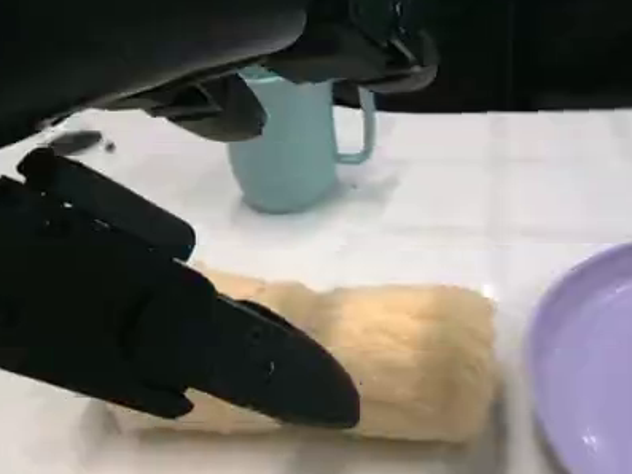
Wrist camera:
the towel at pixel [373, 361] vs the point at [435, 242] farther ... the point at [435, 242]
farther from lens, the point at [401, 398] or the point at [524, 51] ... the point at [524, 51]
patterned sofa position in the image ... no patterned sofa in this image
